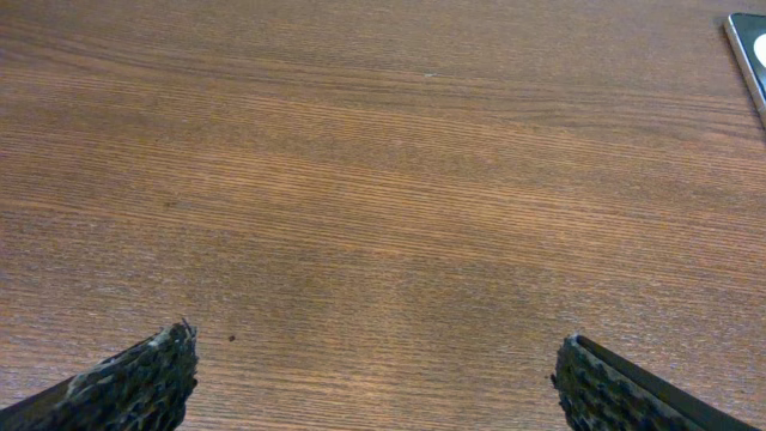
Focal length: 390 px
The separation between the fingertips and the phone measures 39.0 cm.
